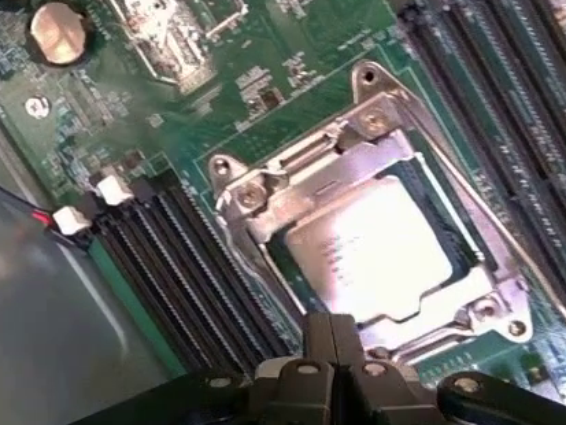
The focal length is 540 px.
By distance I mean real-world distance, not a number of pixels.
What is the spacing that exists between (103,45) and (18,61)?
0.034 meters

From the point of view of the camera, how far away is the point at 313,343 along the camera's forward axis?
13.2 centimetres

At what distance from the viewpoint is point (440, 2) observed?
0.149 meters

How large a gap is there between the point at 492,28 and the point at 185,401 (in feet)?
0.422

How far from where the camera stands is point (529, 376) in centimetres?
18.2

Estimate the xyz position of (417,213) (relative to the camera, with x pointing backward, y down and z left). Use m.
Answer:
(-0.168, 0.000, -0.042)

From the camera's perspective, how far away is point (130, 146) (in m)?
0.189

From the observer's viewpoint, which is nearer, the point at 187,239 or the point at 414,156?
the point at 414,156

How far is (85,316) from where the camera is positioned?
0.191 meters

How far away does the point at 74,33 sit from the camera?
0.576 feet

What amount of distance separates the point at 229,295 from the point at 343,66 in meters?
0.088

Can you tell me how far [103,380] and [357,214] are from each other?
0.101m

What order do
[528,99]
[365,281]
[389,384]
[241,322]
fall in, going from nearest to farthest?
1. [389,384]
2. [528,99]
3. [365,281]
4. [241,322]

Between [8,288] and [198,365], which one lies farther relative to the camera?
[198,365]

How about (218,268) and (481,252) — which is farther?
(218,268)

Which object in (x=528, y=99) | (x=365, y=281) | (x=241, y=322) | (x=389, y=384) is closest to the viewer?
(x=389, y=384)

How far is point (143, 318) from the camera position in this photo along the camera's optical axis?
0.205m

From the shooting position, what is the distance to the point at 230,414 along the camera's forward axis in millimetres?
104

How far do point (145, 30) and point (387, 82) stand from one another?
81 mm

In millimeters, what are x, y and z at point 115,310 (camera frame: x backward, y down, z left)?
(-202, 36, 62)

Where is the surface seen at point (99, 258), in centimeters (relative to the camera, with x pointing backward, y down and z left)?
(-20.1, 1.7, 6.8)

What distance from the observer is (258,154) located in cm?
18.0

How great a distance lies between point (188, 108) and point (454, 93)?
86 millimetres
